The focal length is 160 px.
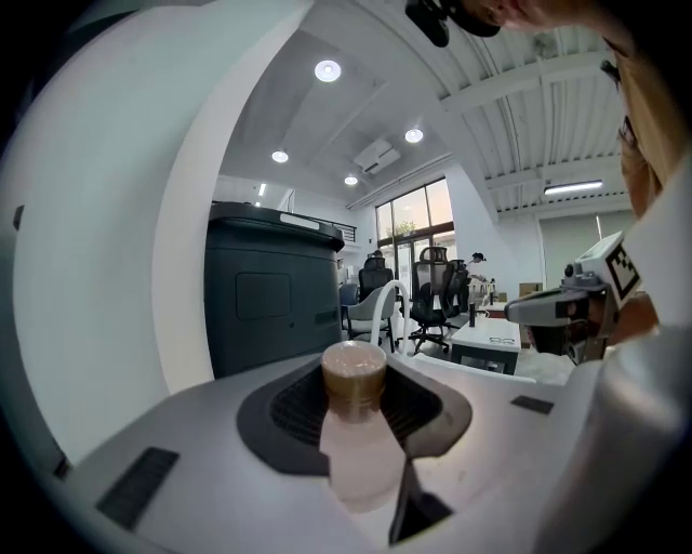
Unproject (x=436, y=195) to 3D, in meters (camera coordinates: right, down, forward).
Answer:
(2.777, -2.588, 4.537)

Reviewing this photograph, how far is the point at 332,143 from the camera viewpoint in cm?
380.8

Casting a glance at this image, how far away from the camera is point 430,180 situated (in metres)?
4.518

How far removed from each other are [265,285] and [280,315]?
0.099 meters

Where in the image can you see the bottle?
(357,456)

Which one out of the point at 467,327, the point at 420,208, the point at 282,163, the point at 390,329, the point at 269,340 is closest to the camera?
the point at 269,340

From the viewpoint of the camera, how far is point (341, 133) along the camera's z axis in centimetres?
353.0

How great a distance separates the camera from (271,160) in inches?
155.41

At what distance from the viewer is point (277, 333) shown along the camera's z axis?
0.437 metres

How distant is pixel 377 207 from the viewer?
6166mm

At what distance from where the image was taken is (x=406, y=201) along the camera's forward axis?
530.5 cm

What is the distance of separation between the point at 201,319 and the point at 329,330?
42.3 cm

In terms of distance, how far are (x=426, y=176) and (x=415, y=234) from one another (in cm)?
192.5

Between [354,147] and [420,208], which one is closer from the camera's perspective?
[354,147]

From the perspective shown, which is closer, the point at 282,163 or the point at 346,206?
the point at 282,163

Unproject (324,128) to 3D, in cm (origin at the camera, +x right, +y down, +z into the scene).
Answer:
(-61.6, -381.2, 332.7)

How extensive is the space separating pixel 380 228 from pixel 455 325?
4.696 meters

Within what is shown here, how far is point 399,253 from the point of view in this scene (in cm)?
564.5
